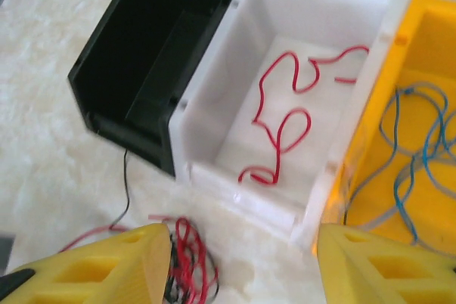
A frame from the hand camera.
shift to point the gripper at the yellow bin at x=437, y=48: Right 5.4 in; up 1.2 in.
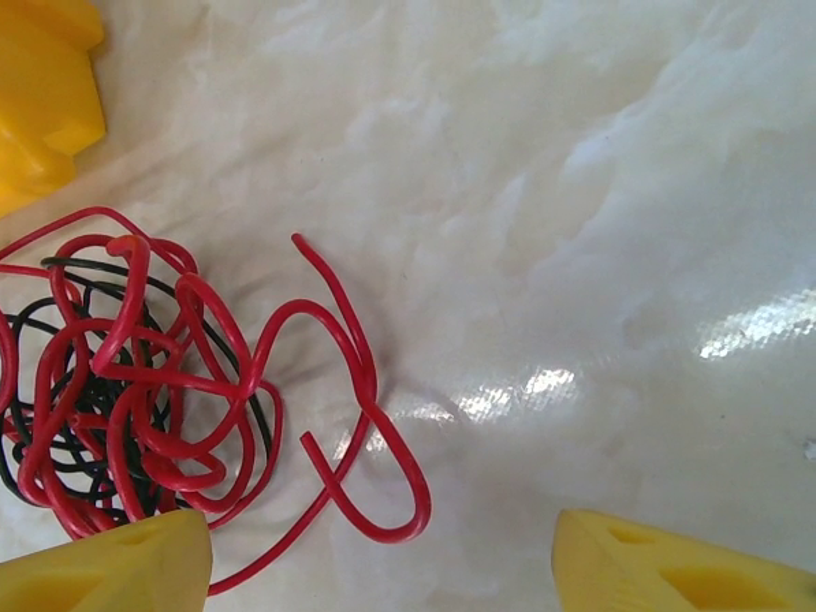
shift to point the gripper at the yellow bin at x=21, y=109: Left 3.4 in; up 2.6 in.
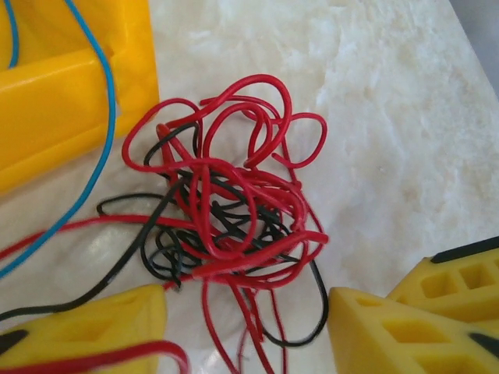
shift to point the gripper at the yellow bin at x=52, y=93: Left 1.9 in; up 2.4 in.
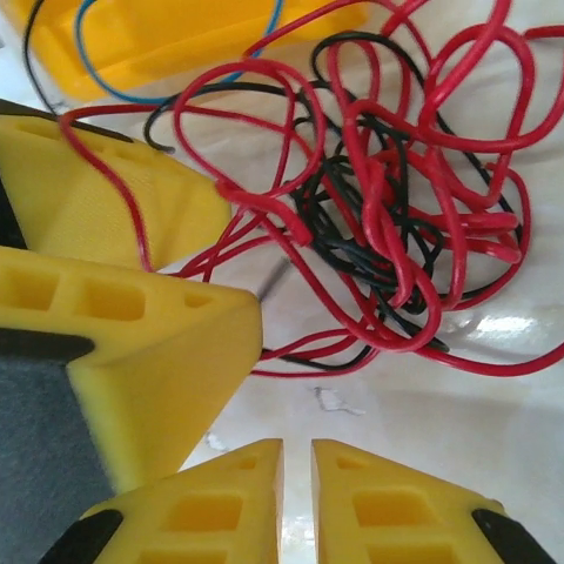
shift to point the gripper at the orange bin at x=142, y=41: Left 1.9 in; up 3.1 in.
